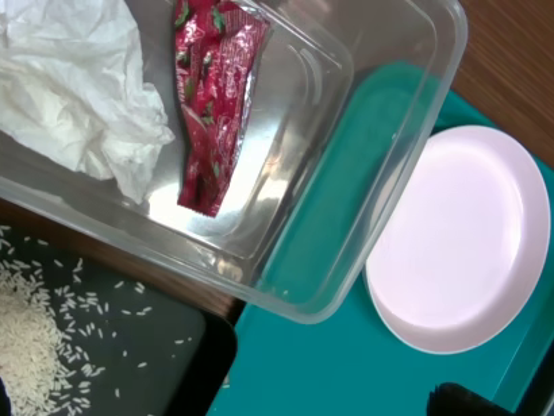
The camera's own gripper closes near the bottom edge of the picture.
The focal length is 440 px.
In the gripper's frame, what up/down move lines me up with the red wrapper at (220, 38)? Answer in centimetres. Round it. The TCP, moving up or down in the end effector's frame to center on the red wrapper at (220, 38), needs to go 7 centimetres up.
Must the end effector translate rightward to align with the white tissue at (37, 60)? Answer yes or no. No
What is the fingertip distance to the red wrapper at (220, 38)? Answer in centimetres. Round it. Around 22 centimetres to the red wrapper at (220, 38).
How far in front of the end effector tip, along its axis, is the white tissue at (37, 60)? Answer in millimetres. Still 181 millimetres.
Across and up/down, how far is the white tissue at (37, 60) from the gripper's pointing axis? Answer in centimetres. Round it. It's 10 centimetres left and 6 centimetres up in the gripper's frame.
